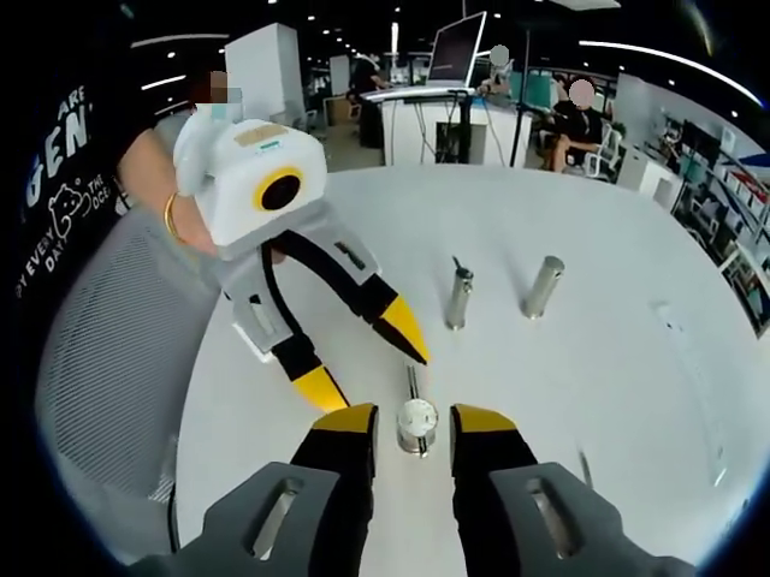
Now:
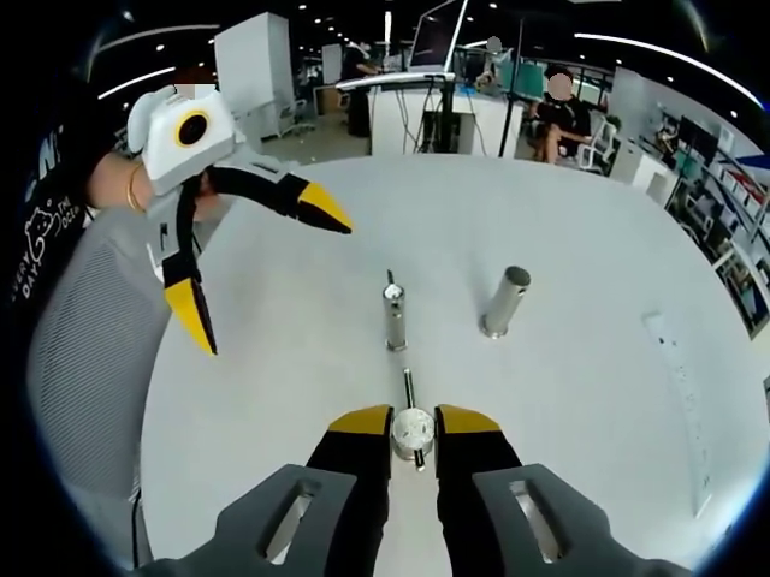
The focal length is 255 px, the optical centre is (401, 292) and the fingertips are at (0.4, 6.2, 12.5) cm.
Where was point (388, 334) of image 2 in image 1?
[448, 313]
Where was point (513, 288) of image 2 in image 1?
[550, 272]
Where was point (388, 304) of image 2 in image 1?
[458, 282]
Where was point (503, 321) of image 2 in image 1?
[540, 304]
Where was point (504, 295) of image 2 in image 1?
[542, 280]
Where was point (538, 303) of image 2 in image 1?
[564, 293]
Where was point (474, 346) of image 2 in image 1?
[517, 326]
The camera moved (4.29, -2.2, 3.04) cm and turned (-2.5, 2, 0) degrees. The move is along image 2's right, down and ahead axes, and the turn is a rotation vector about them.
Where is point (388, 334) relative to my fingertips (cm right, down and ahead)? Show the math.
Same point in image 1: (448, 313)
Lens distortion: small
With the camera's turn undone = (448, 313) rotated by (2.5, -2, 0) degrees = (439, 302)
Parallax in x = 439 - 388 = 51 px
Pixels from centre = 439 - 401 = 38 px
Depth = (focal length * move right - pixels from centre * move ahead) / parallax = (255 * 4.29 - 38 * 3.04) / 51 = (1093.95 - 115.52) / 51 = 978.43 / 51 = 19.2 cm
Right of the camera = (x - centre x) * depth / focal length = (388 - 401) * 19.2 / 255 = -1.0 cm
Down from the camera = (y - centre y) * depth / focal length = (334 - 292) * 19.2 / 255 = 3.2 cm
Offset = (right, down, depth) - fingertips = (-1.0, 3.2, 19.2) - (0.4, 6.2, 12.5) = (-1.4, -3.0, 6.7) cm
Between the fingers? no
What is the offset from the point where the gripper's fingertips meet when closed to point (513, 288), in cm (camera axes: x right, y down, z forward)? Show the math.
Same point in image 1: (550, 272)
Lens distortion: too large to triangulate
Depth by eye ≈ 15.9 cm
Right of the camera ≈ 7.4 cm
Down from the camera ≈ -0.3 cm
Offset = (right, down, depth) - fingertips = (7.4, -0.3, 15.9) - (0.4, 6.2, 12.5) = (7.0, -6.5, 3.4) cm
Between the fingers? no
